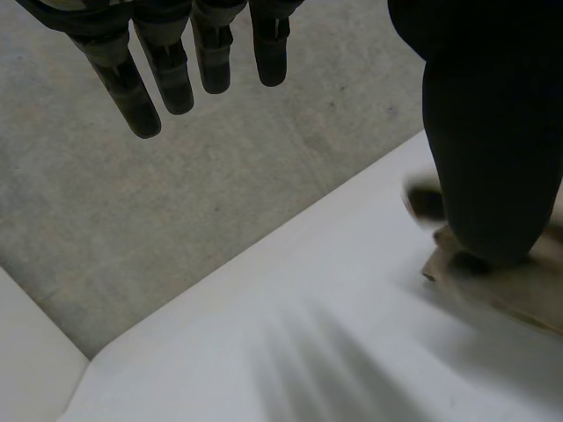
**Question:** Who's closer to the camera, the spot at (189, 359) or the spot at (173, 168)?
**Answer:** spot at (189, 359)

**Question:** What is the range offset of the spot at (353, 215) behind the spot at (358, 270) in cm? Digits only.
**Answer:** 14.8

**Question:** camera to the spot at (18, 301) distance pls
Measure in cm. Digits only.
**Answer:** 57.2

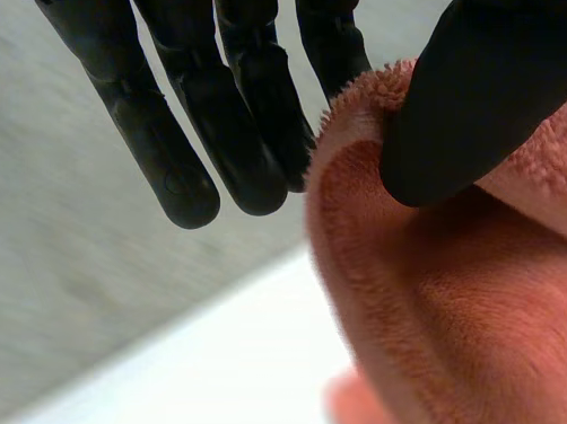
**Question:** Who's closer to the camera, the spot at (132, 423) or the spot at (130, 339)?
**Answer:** spot at (132, 423)

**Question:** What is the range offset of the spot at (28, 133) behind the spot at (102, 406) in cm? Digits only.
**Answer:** 11.1

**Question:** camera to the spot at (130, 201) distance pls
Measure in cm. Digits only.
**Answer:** 63.1

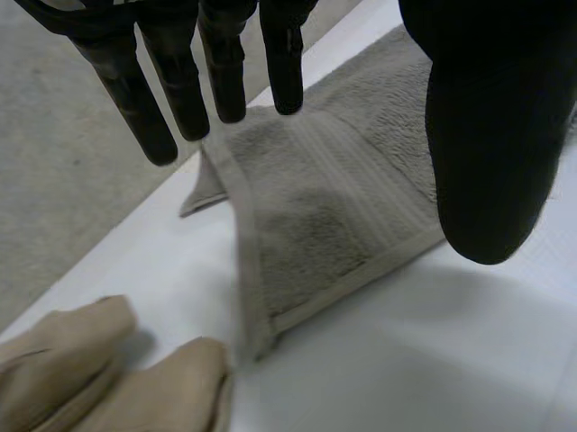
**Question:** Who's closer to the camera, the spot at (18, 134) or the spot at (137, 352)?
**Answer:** spot at (137, 352)

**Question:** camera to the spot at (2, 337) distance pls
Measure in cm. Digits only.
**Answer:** 44.3

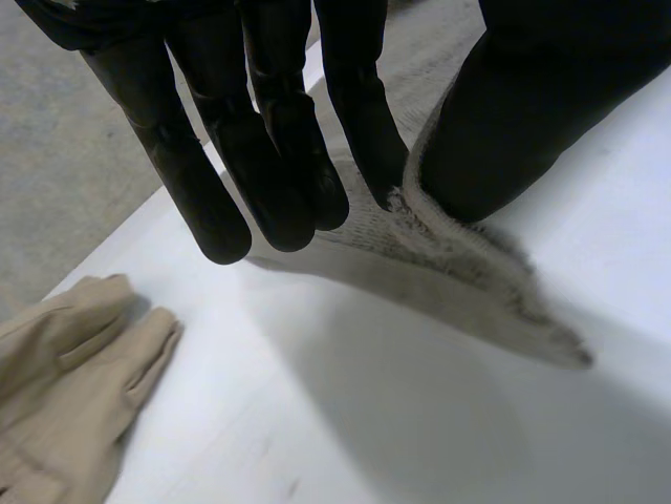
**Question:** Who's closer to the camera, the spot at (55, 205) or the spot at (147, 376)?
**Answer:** spot at (147, 376)

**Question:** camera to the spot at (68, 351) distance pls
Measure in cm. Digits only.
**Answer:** 28.0

